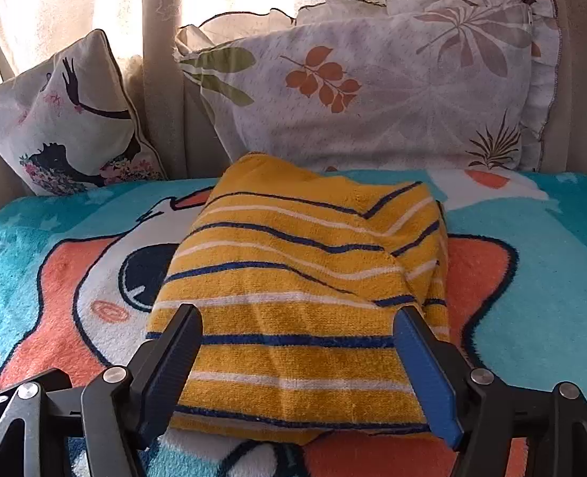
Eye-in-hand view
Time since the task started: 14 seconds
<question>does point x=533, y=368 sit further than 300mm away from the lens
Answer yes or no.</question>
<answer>No</answer>
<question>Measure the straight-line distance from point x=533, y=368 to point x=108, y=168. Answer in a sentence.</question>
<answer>They're about 579mm apart.</answer>
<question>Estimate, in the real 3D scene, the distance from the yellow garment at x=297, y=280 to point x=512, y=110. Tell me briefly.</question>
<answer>approx 357mm</answer>
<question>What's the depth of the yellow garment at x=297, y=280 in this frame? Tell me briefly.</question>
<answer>Roughly 165mm.</answer>
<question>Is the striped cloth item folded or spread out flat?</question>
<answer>The striped cloth item is folded.</answer>
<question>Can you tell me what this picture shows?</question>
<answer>A yellow fabric item with navy and white stripes lies on a colorful patterned bedspread in front of some pillows, with black gripper fingers at the bottom of the view.</answer>
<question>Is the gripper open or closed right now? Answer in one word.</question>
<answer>Open</answer>
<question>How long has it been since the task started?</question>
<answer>It has been 14 seconds since the task started.</answer>
